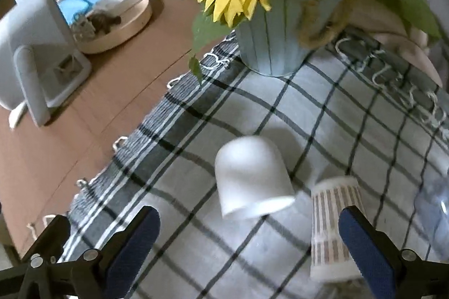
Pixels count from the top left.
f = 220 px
The checked cloth at (222, 293) is placed, relative to the paper cup at (332, 195), to the left in this shot.
In image terms, the vertical direction the checked cloth at (222, 293) must move to reach the plain white cup at (254, 183) is up.
Considering only the image's vertical axis, the way the paper cup at (332, 195) lies from the checked cloth at (222, 293) is up.
Moving the plain white cup at (254, 183) over to the paper cup at (332, 195) requires a horizontal shift in the frame to the right.
